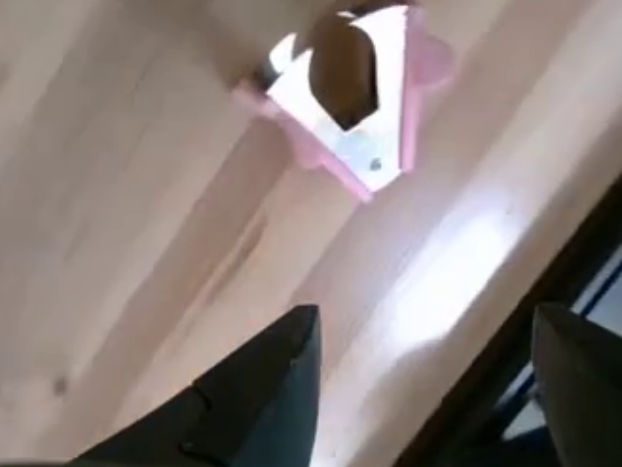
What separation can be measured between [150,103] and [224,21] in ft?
0.083

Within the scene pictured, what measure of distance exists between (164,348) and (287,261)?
1.64 inches

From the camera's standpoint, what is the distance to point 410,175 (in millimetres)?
185

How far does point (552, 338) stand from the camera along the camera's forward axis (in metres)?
0.093

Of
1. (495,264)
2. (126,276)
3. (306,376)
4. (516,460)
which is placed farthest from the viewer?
(516,460)

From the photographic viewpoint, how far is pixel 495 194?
0.674 ft

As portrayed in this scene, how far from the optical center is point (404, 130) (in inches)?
6.55

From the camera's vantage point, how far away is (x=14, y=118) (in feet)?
0.441

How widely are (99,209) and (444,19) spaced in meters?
0.102

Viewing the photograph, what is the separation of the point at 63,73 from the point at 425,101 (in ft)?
0.306

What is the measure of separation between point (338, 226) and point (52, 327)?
8.0cm

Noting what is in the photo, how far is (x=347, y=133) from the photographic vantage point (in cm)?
15.6

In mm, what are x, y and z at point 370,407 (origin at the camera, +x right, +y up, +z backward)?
(23, -64, -228)

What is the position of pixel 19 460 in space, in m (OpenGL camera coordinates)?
(-0.077, -0.061, -0.174)

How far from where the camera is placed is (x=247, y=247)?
17.3 cm

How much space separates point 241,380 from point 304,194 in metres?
0.100

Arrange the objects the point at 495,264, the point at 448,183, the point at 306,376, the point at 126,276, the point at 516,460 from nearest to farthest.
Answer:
the point at 306,376 → the point at 126,276 → the point at 448,183 → the point at 495,264 → the point at 516,460

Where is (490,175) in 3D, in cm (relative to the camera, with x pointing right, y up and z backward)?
(6.0, 1.9, -20.0)

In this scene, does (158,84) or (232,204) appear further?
(232,204)

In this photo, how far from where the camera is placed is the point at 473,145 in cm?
19.0

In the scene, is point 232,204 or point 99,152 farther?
point 232,204

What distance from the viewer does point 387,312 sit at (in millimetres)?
209

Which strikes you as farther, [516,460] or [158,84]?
[516,460]
